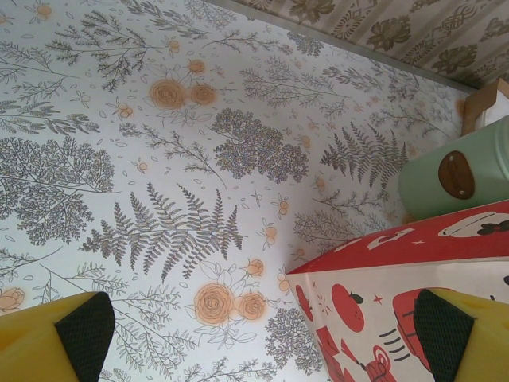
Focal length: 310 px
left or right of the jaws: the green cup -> right
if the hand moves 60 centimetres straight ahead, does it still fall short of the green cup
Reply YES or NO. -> NO
